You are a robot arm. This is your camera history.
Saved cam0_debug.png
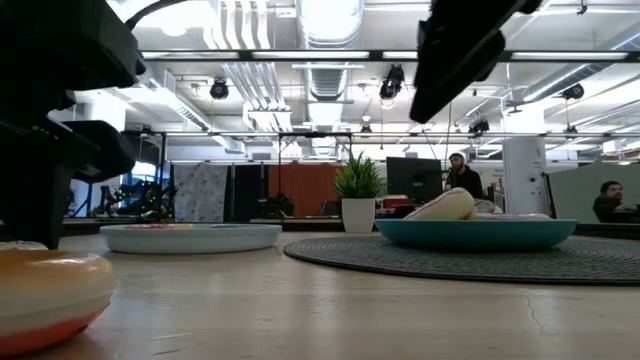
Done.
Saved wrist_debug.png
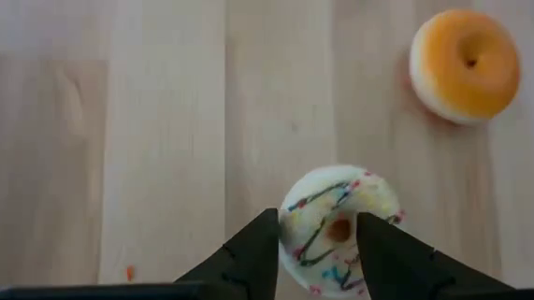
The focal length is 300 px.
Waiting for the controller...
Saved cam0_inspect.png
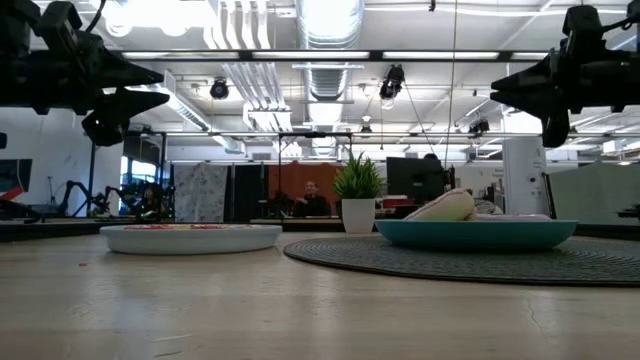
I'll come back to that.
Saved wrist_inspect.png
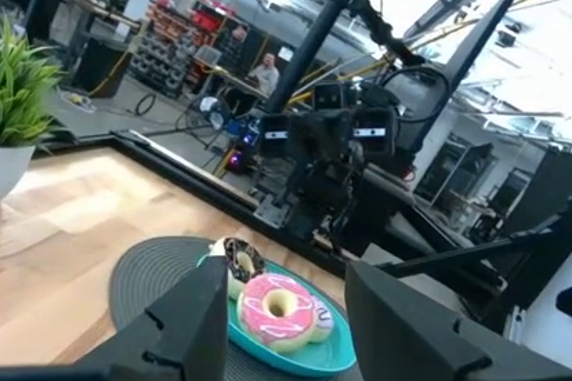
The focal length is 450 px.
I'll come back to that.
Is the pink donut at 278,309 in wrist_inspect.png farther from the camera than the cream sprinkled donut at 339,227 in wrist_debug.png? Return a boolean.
True
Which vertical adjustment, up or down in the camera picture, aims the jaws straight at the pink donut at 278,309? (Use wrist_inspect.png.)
Down
